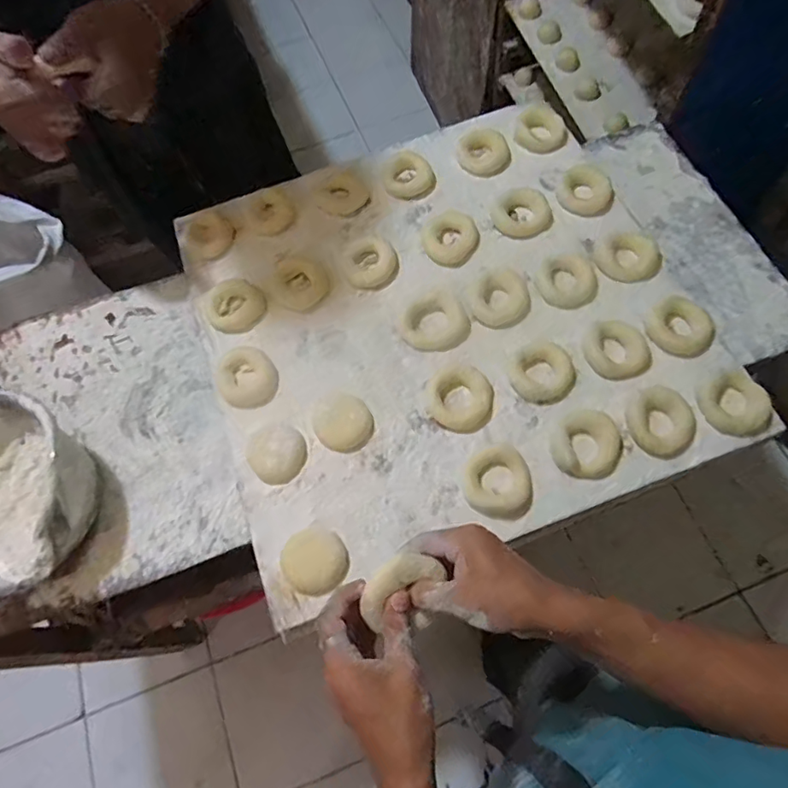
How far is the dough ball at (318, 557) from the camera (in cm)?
54.2
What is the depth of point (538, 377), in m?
0.620
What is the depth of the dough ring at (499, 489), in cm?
57.5
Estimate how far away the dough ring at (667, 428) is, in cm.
58.4
